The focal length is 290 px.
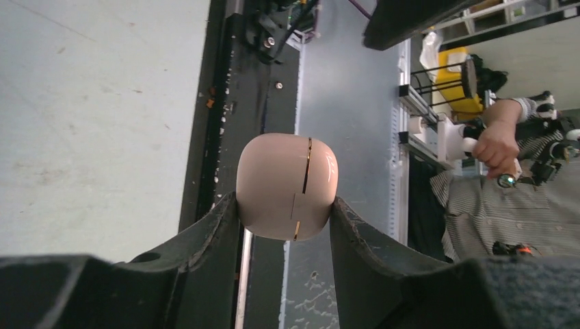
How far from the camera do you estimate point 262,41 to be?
0.36 m

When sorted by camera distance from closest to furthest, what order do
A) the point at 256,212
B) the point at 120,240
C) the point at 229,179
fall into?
the point at 256,212 < the point at 120,240 < the point at 229,179

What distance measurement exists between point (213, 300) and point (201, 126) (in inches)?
10.05

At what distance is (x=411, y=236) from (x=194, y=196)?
735 mm

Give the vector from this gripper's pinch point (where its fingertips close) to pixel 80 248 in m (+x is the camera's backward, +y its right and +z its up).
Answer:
(-0.072, -0.158, -0.045)

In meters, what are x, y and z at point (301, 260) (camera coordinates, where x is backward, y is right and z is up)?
(-0.413, 0.013, -0.134)

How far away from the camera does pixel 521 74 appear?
1.33 meters

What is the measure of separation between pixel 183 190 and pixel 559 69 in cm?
168.7

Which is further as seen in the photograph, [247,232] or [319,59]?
[319,59]

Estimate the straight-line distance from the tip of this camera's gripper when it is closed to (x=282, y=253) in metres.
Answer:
0.26

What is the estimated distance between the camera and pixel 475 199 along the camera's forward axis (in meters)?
0.91

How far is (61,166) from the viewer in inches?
8.46

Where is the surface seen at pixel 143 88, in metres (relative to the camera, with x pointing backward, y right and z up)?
(-0.263, -0.134, 0.069)

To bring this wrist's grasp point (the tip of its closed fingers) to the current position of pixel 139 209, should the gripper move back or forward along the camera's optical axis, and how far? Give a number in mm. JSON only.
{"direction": "forward", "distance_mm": 106}

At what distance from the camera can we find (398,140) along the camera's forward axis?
720mm

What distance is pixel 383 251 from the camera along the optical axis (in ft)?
0.26

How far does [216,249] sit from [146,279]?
0.143ft

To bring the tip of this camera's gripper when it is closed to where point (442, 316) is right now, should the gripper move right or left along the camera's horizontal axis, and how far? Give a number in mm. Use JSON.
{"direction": "right", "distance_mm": 26}

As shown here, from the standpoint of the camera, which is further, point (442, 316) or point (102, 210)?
point (102, 210)

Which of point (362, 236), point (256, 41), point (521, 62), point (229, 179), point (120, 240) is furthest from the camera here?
point (521, 62)

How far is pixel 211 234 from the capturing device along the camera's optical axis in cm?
9.3

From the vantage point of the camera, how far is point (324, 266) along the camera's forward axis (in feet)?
1.49

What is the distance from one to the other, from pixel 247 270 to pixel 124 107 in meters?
0.21

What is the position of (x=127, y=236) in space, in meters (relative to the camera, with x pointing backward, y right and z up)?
(-0.247, -0.139, -0.060)

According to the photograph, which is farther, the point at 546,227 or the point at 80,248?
the point at 546,227

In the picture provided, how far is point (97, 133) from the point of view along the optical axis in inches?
9.20

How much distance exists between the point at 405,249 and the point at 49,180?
0.795ft
